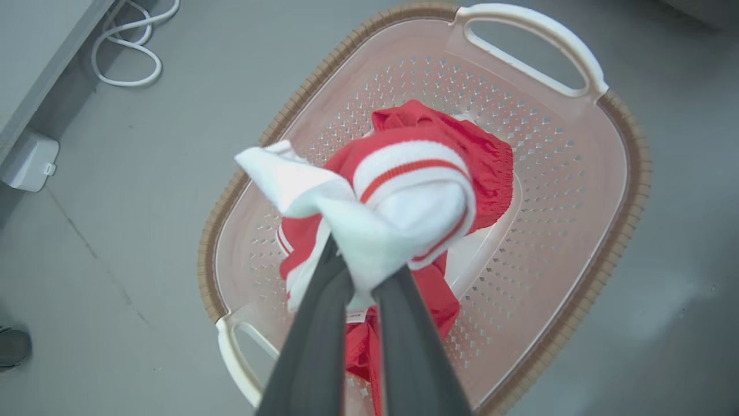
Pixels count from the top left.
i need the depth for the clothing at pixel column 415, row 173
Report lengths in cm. The clothing at pixel column 415, row 173 sits 8.3 centimeters from the camera.
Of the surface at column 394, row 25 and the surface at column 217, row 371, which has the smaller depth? Between the surface at column 394, row 25 and the surface at column 217, row 371, the one closer to the camera is the surface at column 394, row 25.
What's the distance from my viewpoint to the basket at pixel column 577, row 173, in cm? The depth of the basket at pixel column 577, row 173 is 21.8 centimeters.
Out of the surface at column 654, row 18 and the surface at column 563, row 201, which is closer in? In this photo, of the surface at column 654, row 18 and the surface at column 563, row 201, the one closer to the camera is the surface at column 563, row 201.
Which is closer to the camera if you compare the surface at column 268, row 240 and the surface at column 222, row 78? Depth-wise, of the surface at column 268, row 240 and the surface at column 222, row 78, the nearer is the surface at column 268, row 240.
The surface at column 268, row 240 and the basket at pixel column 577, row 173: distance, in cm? The estimated distance from the basket at pixel column 577, row 173 to the surface at column 268, row 240 is 27.1 centimeters.
